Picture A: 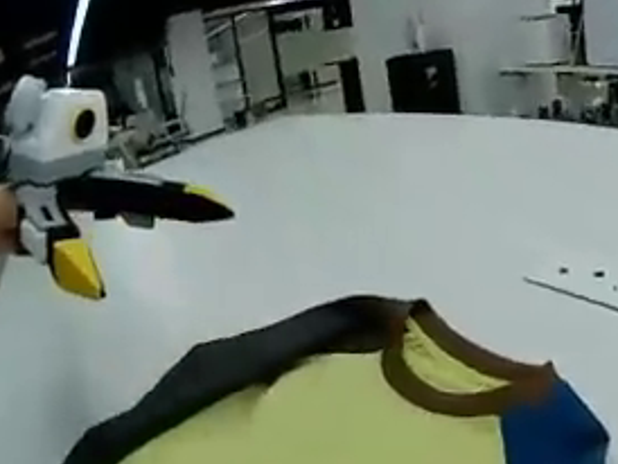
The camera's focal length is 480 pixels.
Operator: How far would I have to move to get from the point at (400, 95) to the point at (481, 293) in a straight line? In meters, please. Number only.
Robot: 2.509
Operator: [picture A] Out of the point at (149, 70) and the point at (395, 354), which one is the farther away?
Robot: point at (149, 70)
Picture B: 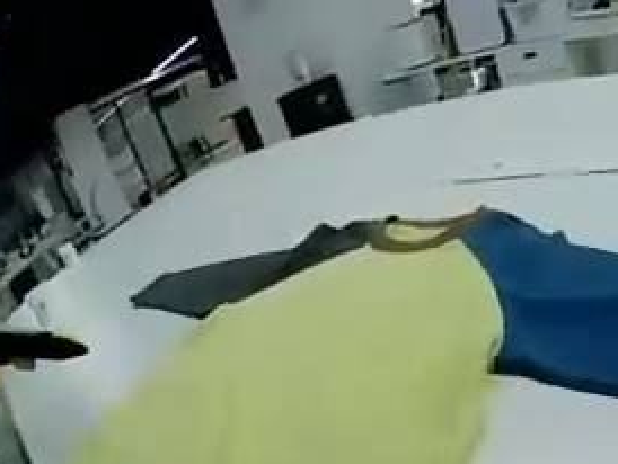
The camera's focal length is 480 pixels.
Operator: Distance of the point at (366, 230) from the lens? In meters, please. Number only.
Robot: 0.534
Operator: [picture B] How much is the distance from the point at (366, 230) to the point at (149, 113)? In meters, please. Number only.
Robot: 6.201
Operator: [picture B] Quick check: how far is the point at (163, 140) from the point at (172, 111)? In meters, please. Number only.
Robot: 0.405
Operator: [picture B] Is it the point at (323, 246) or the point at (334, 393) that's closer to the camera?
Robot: point at (334, 393)
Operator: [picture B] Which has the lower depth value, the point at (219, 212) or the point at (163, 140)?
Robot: point at (219, 212)
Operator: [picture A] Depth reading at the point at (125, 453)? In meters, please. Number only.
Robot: 0.277
